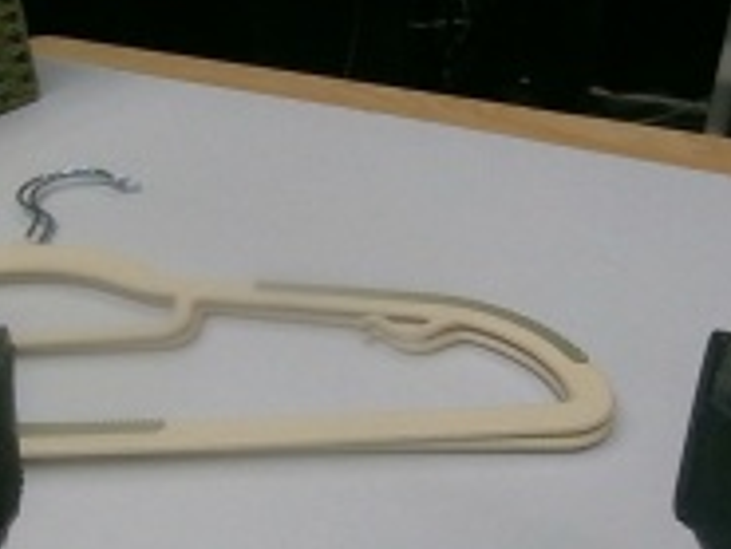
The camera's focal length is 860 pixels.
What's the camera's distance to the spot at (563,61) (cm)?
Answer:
It's 190.0 centimeters away.
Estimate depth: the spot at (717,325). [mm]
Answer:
313 millimeters, roughly.
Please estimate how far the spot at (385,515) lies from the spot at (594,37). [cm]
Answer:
That's roughly 168.2 centimeters.
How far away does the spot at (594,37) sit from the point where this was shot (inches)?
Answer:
About 69.8 inches.
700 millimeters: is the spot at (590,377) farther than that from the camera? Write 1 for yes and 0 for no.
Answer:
0
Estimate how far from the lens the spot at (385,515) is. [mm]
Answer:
The depth is 234 millimeters.
